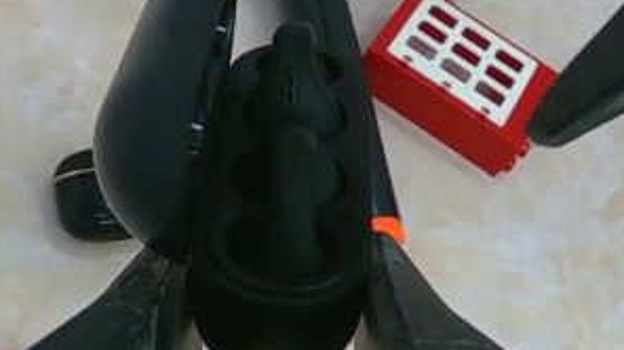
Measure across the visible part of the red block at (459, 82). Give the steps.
Physical size: about 6.9 cm
Edge pixels: (427, 130), (494, 30)
Size in the image = sqrt((494 - 427)^2 + (130 - 30)^2) = 120 px
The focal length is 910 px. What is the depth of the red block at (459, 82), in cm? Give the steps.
Distance = focal length * physical size / size in the image = 910 * 6.9 / 120 = 52.3 cm
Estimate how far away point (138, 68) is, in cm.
12.2
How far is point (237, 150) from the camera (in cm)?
12.7
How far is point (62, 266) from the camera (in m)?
0.413
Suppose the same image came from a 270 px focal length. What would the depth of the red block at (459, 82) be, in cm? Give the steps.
Distance = focal length * physical size / size in the image = 270 * 6.9 / 120 = 15.5 cm
